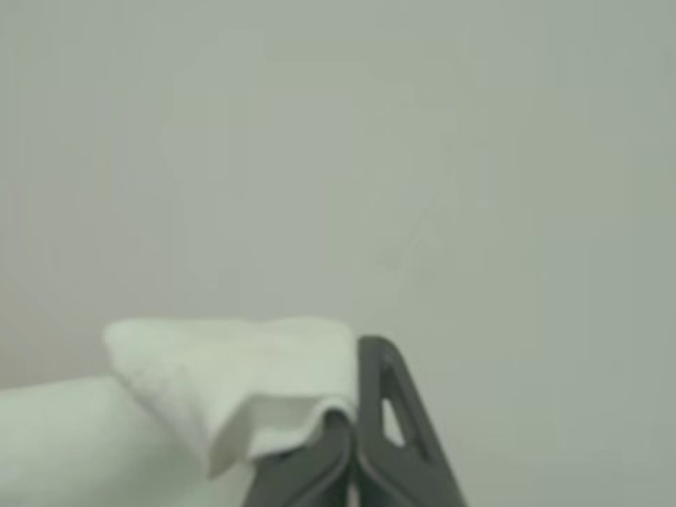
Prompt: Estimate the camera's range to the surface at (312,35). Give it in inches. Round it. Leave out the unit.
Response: 13

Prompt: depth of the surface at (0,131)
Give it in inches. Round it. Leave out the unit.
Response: 13

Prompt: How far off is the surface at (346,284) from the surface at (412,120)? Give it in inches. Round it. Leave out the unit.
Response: 3

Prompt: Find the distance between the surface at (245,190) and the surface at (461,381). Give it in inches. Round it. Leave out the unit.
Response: 5

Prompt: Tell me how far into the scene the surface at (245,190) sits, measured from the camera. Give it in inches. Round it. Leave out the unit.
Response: 13

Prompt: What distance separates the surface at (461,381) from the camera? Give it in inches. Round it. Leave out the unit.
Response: 13

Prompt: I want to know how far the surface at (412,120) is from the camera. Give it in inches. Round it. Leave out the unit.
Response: 12

